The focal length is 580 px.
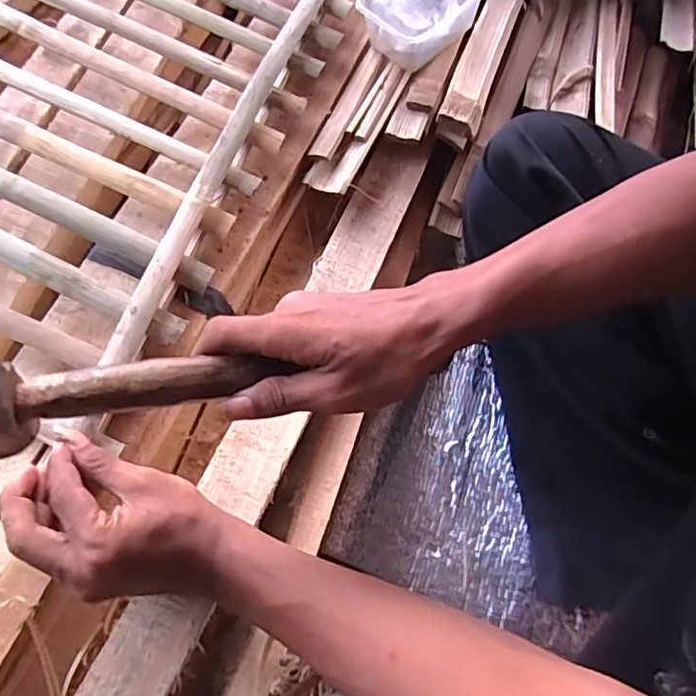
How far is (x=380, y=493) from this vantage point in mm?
523

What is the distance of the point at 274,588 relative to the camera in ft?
1.111

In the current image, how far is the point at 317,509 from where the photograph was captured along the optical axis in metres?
0.441

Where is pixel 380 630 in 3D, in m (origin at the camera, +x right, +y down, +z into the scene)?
(0.016, 0.143, 0.311)

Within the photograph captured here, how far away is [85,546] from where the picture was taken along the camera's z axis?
1.060 ft

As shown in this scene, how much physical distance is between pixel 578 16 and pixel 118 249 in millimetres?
508

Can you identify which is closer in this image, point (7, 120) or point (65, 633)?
point (65, 633)

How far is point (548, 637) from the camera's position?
49.1 cm

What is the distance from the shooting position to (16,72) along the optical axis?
42.9 centimetres

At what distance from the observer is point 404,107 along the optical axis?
0.497 m

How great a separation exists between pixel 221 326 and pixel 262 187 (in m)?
0.201

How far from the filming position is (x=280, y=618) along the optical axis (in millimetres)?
339

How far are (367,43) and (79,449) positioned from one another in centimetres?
42.3

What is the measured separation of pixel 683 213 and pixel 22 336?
41.6cm

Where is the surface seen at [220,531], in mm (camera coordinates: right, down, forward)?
(-76, 108, 356)

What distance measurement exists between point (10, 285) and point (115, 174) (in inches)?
4.36

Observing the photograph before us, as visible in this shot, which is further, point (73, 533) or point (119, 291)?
point (119, 291)

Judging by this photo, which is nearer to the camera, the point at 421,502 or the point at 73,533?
the point at 73,533

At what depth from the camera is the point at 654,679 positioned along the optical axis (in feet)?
1.312

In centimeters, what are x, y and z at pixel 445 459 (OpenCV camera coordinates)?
(8.9, 9.8, 53.8)

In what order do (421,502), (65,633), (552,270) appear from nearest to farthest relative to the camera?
(552,270) → (65,633) → (421,502)

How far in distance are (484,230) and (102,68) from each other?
336mm

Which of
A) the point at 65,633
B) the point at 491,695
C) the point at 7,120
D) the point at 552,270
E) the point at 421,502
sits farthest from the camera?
the point at 421,502
